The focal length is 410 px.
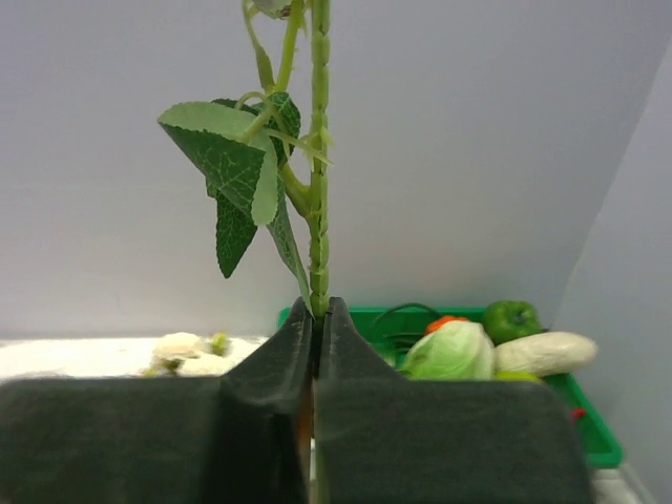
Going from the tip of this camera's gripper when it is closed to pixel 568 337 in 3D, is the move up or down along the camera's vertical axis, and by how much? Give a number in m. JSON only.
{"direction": "down", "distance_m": 0.080}

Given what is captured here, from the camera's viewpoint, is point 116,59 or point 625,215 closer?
point 116,59

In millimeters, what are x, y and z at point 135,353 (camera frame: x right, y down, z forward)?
(-291, 142, 586)

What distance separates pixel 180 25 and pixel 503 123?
37.6cm

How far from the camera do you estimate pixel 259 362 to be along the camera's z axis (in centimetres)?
8.8

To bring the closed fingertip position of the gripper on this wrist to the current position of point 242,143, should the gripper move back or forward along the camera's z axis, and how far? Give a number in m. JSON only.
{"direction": "back", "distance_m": 0.057}

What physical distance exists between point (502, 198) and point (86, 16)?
51.5cm

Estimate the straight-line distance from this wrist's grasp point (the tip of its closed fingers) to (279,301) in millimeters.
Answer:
467

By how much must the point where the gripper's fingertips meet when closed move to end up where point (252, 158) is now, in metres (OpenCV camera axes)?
(-0.013, -0.041, -0.057)

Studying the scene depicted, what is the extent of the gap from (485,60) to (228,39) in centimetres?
27.9

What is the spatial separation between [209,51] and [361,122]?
180 millimetres

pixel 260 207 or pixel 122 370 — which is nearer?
pixel 260 207

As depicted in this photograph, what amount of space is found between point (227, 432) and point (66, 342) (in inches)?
27.03

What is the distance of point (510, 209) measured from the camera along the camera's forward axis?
1.827 feet

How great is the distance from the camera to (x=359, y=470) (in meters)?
0.03

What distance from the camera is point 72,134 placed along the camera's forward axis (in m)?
0.46

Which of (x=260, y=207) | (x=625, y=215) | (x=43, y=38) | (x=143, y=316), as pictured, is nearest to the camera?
(x=260, y=207)

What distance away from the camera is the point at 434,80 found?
1.514 ft

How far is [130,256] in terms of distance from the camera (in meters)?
0.55

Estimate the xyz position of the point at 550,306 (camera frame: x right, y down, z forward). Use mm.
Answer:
(339, 83, 656)

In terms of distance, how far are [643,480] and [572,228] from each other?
12.68 inches

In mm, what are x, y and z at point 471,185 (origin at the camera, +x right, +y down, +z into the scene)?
(172, -89, 533)

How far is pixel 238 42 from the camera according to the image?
42.6 cm

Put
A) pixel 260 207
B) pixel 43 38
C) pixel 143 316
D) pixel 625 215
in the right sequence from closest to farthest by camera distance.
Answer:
pixel 260 207
pixel 43 38
pixel 625 215
pixel 143 316

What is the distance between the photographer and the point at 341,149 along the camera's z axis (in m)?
0.49

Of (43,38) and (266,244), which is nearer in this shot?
(43,38)

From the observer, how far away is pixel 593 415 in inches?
18.28
